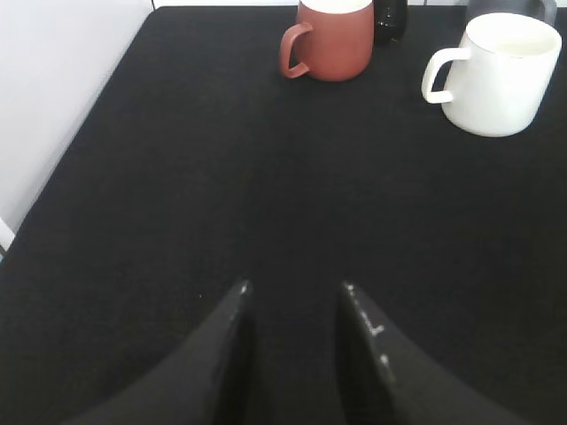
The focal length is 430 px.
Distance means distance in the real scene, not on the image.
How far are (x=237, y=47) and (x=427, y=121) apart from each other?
256 millimetres

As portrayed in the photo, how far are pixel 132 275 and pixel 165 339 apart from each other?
0.061 m

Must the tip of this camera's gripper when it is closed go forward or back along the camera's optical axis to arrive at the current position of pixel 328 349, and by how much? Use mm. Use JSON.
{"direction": "forward", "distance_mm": 164}

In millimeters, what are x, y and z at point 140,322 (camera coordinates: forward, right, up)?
(303, -99, -86)

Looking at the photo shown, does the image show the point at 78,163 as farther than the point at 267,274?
Yes

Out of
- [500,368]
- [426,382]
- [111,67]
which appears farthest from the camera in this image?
[111,67]

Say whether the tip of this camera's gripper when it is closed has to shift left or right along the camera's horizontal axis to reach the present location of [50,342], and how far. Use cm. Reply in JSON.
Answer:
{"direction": "left", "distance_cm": 15.9}

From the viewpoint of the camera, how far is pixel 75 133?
18.79 inches

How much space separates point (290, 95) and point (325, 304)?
0.254 m

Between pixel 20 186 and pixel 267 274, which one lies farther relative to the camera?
pixel 20 186

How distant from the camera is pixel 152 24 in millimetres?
599

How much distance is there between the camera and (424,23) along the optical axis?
57.0cm

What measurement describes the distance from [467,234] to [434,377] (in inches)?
11.36

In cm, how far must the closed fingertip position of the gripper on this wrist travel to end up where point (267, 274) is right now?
20.5

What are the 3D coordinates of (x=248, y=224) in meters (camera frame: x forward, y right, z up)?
(0.356, -0.029, -0.022)

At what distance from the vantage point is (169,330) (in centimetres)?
29.8

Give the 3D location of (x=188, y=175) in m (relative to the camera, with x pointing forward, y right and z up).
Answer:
(0.398, -0.087, 0.020)

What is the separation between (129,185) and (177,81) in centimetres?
16.7

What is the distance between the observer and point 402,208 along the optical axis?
0.361m

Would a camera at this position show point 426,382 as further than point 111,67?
No

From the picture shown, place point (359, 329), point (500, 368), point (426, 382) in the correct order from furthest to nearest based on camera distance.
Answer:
point (500, 368) → point (359, 329) → point (426, 382)

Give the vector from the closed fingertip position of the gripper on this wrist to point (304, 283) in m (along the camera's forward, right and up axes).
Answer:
(0.197, 0.013, -0.031)

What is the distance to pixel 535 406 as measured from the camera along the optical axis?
0.257 metres

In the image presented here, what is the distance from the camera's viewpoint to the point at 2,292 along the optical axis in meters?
0.324

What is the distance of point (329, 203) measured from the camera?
0.368 metres

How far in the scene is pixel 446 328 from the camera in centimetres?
29.1

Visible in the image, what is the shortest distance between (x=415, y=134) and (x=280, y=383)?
26.8 centimetres
